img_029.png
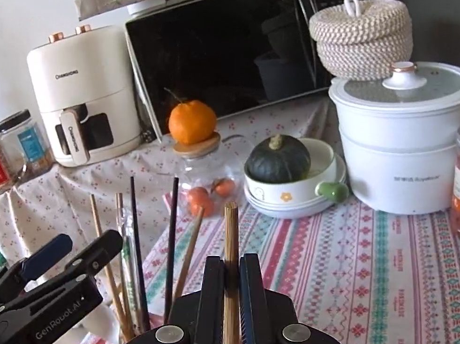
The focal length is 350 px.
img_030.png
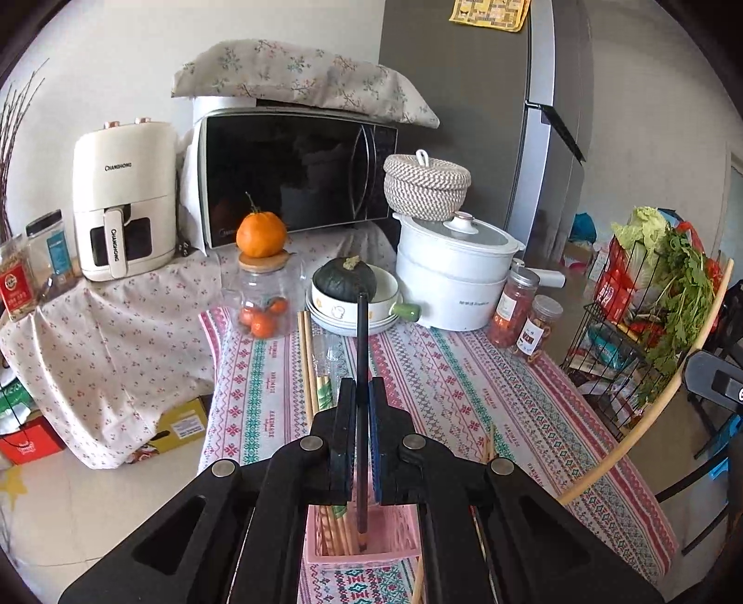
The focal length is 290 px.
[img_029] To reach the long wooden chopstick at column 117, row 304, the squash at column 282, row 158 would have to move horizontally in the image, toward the left.
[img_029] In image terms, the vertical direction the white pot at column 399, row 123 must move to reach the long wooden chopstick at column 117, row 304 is down.
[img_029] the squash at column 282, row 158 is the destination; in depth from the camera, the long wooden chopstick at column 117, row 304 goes farther
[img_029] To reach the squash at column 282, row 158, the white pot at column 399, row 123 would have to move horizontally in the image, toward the left.
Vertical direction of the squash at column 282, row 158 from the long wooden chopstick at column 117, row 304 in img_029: up
